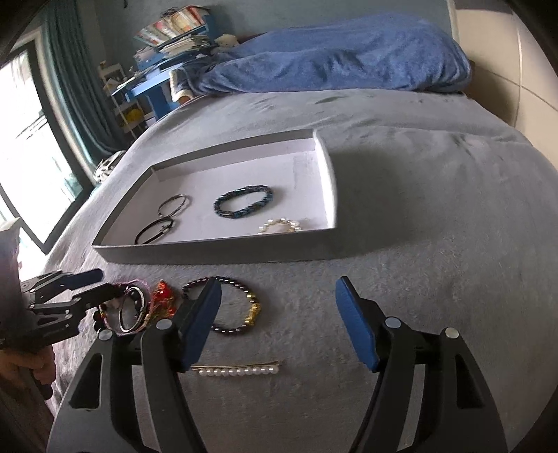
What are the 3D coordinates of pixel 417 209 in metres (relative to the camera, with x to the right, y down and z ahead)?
(0.144, -0.019, 0.184)

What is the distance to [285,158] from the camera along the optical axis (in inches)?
11.50

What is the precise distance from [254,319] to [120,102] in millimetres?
2329

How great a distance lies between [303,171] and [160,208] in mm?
209

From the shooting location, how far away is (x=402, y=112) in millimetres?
391

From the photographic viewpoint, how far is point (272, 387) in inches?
4.32

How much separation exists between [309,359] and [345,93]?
0.69m

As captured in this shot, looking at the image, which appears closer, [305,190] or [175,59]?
[305,190]

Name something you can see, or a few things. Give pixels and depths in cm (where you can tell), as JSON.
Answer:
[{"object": "window", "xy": [31, 146]}, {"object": "pearl bracelet", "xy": [281, 225]}, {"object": "grey bed", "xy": [436, 209], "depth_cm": 17.8}, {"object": "blue-black beaded bracelet", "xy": [242, 202]}, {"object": "black-gold bead bracelet", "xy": [234, 307]}, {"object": "grey tray", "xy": [328, 181]}]

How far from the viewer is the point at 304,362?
0.12 m

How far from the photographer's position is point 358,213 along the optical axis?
0.20 meters

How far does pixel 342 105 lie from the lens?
1.487 feet

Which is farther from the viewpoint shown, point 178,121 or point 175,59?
point 175,59

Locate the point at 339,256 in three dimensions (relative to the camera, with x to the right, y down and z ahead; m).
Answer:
(0.052, 0.023, 0.171)

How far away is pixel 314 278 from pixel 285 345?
0.183 feet

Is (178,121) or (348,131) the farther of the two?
(178,121)

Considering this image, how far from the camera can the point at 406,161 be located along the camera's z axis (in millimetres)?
246

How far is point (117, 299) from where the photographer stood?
0.595 feet
